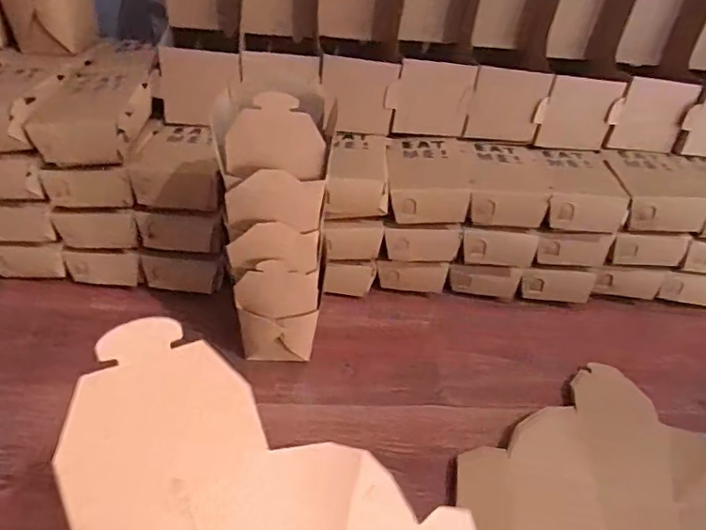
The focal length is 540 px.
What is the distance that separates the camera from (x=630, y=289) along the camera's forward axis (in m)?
0.688

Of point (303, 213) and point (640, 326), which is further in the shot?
point (640, 326)

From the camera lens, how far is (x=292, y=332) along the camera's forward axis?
0.538 meters

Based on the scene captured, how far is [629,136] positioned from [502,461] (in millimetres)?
473

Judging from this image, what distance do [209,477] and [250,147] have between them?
0.280 meters

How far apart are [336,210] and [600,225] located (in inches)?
11.98

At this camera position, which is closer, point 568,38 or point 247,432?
point 247,432

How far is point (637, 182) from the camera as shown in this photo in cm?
65.1

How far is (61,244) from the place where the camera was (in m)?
0.616

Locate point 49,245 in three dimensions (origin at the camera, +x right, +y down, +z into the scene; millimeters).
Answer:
(-346, -22, 616)

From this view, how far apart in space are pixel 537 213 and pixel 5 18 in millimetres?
666

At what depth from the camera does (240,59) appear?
62.1 centimetres

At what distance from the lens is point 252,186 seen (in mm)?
442

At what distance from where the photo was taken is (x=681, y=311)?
69.1 cm

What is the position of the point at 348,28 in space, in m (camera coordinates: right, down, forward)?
(-0.005, -0.299, 0.686)

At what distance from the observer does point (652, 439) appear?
1.682ft

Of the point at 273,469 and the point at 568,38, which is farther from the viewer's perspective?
the point at 568,38

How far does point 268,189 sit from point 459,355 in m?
0.309

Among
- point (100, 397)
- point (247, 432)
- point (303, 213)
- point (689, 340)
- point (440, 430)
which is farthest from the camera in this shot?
point (689, 340)

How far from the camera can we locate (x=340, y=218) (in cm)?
60.5

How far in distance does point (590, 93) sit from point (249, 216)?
0.465 metres

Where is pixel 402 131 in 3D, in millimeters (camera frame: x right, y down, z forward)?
(62, -169, 682)

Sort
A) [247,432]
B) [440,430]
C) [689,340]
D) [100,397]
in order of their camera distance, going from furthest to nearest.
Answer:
[689,340], [440,430], [247,432], [100,397]
